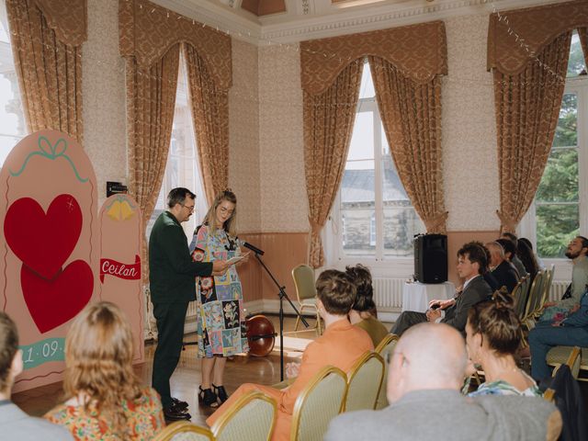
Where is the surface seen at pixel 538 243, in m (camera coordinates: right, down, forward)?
(3.27, 0.31, 7.79)

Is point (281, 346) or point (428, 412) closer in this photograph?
point (428, 412)

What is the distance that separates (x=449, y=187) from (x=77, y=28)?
198 inches

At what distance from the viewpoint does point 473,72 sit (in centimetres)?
782

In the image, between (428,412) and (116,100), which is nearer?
(428,412)

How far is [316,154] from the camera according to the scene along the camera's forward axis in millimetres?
8695

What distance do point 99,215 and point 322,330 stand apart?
344 centimetres

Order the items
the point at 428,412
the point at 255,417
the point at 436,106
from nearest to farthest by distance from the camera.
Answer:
the point at 428,412, the point at 255,417, the point at 436,106

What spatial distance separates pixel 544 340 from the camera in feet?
13.8

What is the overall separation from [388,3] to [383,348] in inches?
256

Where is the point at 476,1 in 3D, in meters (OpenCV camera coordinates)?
(2.39, -2.88, 7.67)

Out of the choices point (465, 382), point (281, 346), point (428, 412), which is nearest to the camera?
point (428, 412)

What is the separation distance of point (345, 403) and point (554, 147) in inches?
252

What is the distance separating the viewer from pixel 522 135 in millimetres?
7477

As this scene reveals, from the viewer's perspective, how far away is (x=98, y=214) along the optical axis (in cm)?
557

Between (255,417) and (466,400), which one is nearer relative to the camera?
(466,400)

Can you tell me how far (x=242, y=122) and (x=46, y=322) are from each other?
4.77 m

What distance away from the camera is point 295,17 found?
28.8 ft

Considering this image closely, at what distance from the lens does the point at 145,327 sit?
678cm

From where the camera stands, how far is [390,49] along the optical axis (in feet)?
26.8

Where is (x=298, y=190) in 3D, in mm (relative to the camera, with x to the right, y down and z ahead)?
(64, -460, 9000)

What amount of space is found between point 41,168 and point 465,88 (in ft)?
18.0

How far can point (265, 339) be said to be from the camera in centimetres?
600
